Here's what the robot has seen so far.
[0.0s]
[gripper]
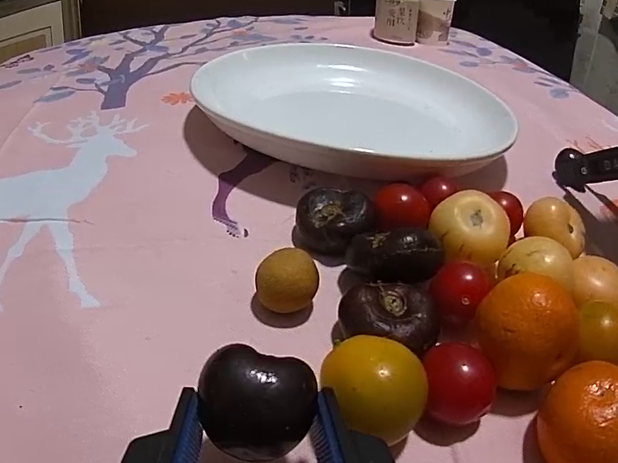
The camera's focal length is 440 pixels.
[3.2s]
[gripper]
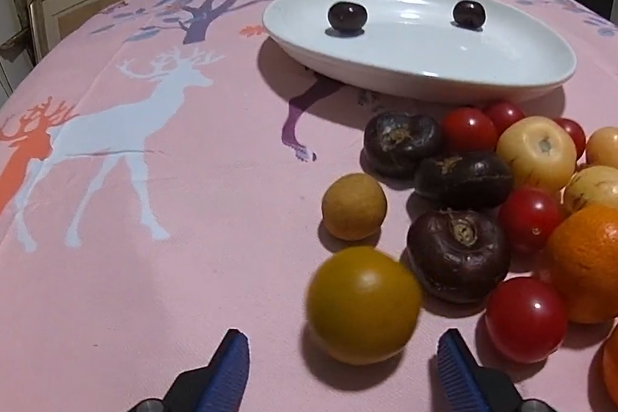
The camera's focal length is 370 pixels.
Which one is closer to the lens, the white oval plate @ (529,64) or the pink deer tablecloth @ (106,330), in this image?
The pink deer tablecloth
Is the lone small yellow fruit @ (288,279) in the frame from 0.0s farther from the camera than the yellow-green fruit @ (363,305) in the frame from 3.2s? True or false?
True
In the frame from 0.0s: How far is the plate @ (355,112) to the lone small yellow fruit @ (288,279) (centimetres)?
22 cm
